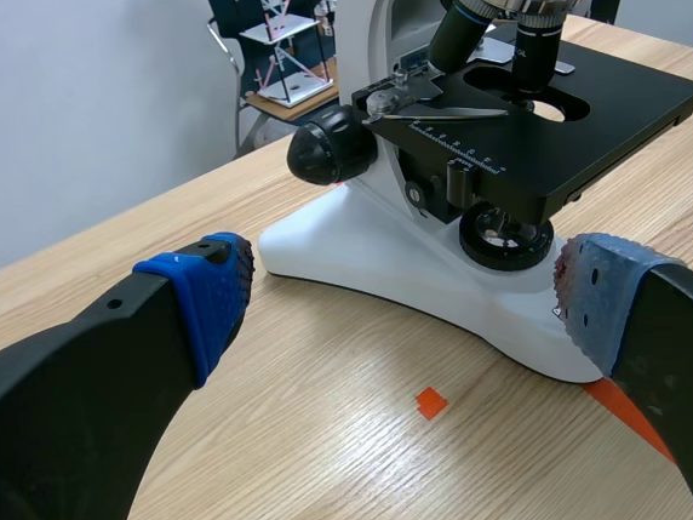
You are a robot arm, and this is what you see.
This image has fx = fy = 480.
Tell which is farther away: pixel column 246, row 400 or the microscope near column 459, row 166. pixel column 246, row 400
Say the depth of pixel column 196, row 158. (in mm) A rough figure will do. Just the number. 1460
Work out how far pixel column 336, row 98 is from the camera's viewpoint. (in mm) A rough figure will do. Just the number. 1266
Figure out whether pixel column 143, row 33 or pixel column 224, row 506 is nearer the camera. pixel column 224, row 506
How far from the camera would you say pixel column 372, row 420 is? (in mm) A rough figure will do. Just the number. 337
What's the length of the vector from pixel column 246, row 400 to the microscope near column 459, row 166? (in mm) A rough figure will do. Just the number. 239
What's the depth of pixel column 531, row 508 in this frame? (in mm) A rough figure will do. Just the number. 284
